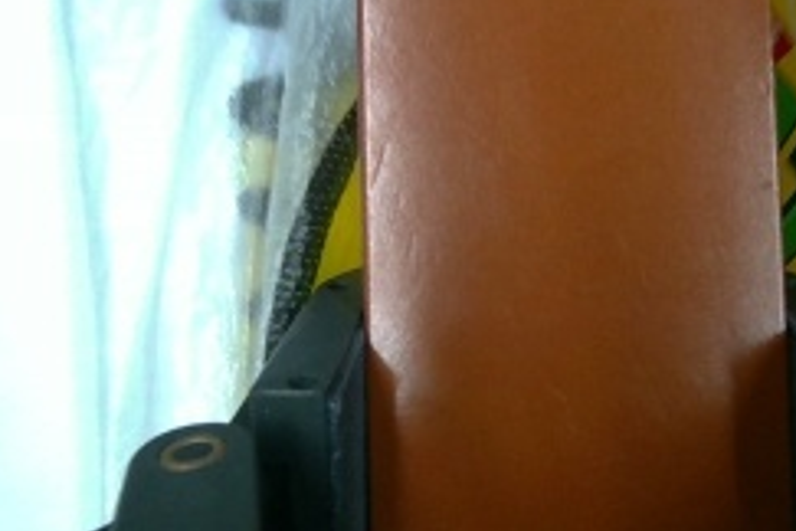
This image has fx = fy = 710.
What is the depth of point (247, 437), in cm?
6.7
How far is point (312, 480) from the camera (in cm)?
7.0
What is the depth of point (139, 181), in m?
0.166
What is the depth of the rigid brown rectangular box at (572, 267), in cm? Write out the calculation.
True span ≈ 4.7 cm
Edges: (369, 273), (781, 261)
Apparent span = √((781 − 369)² + (273 − 261)²) = 412 px
Depth = focal length × true span / apparent span = 710 × 4.7 / 412 = 8.1 cm
